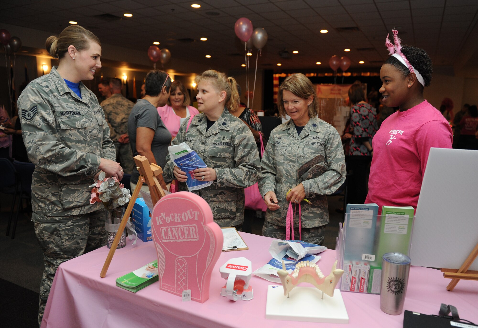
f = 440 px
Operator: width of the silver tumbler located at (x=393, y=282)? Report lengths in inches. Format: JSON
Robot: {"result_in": 3.2}
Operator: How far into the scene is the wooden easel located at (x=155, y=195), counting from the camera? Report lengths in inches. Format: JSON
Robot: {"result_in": 63.0}
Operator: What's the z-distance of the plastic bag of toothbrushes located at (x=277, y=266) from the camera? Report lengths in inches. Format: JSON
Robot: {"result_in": 64.7}
